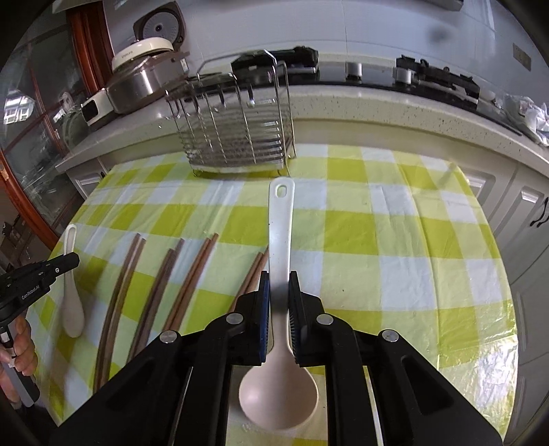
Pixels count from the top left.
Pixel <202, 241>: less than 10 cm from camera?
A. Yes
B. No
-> B
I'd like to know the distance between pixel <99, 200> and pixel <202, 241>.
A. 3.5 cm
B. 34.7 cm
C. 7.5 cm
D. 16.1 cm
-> B
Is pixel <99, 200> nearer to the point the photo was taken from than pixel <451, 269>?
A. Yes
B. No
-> B
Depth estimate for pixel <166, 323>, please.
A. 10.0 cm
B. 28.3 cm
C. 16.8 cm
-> C
